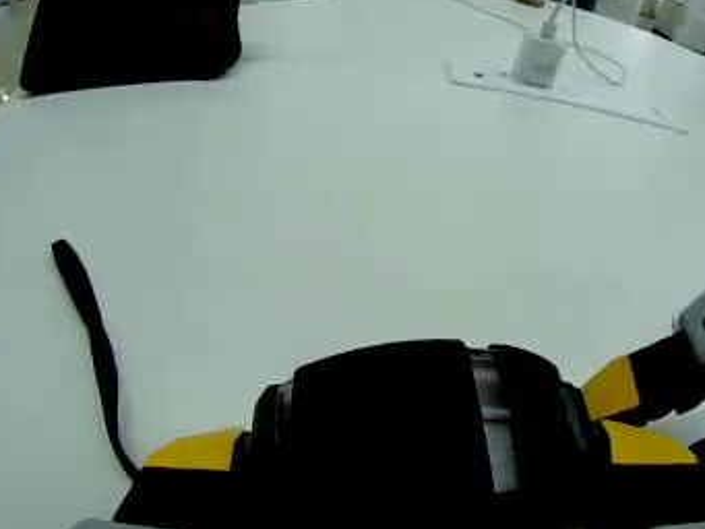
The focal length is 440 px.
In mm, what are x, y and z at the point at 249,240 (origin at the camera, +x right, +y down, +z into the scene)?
(-55, -12, 226)

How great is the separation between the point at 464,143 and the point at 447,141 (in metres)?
0.013

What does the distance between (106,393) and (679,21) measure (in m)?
6.463

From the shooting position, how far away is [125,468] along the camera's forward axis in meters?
0.135

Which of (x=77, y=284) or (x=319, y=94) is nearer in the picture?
(x=77, y=284)

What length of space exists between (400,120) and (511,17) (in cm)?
47.1

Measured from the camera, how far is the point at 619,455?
79mm

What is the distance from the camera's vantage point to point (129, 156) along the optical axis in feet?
0.885

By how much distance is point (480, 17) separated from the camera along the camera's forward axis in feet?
1.893

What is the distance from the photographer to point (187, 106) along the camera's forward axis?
1.043 ft

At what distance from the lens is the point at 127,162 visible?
26.5 centimetres

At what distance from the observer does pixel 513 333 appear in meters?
0.194

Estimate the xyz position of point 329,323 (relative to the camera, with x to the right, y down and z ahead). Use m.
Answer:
(-0.011, 0.026, 0.195)

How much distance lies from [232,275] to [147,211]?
0.075 meters

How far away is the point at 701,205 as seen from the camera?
0.931 feet

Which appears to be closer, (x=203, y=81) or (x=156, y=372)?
(x=156, y=372)

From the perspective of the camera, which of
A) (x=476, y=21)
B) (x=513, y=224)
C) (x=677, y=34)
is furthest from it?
(x=677, y=34)

